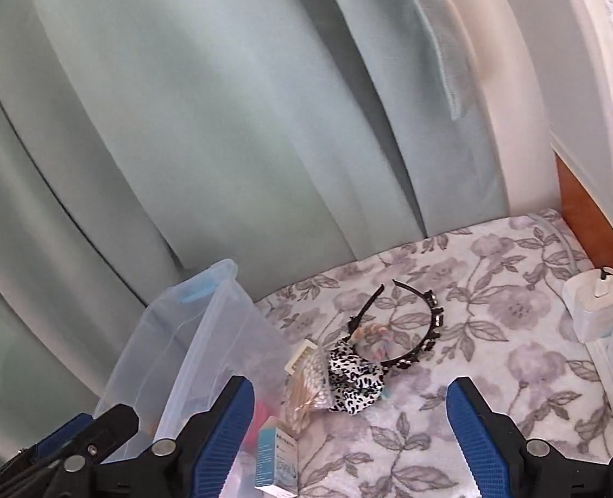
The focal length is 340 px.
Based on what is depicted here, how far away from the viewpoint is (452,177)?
403mm

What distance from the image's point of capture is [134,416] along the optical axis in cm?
15.0

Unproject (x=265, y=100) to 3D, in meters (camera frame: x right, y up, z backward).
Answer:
(-0.054, 0.183, -0.380)

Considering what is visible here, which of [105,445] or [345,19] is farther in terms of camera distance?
[345,19]

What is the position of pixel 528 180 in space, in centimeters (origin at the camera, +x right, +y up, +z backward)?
(31.2, 11.0, -39.4)

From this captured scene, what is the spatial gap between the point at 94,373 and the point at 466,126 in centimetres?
63.3

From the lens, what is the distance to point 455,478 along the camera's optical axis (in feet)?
0.706

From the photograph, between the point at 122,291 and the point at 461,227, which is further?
the point at 122,291

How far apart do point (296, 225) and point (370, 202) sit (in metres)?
0.119

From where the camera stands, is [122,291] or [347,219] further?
[122,291]

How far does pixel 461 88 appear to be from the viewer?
0.924ft

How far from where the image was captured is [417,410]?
29.2cm

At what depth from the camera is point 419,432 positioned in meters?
0.272

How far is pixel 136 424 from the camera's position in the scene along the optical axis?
0.484ft

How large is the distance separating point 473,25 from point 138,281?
0.626m

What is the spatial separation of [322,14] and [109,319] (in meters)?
0.533

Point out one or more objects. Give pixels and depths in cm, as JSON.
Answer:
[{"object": "scrunchie", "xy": [358, 376], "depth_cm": 31.7}, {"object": "blue box", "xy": [279, 462], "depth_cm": 29.1}, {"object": "bin", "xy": [200, 332], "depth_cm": 32.0}]

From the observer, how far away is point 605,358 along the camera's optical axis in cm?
18.7
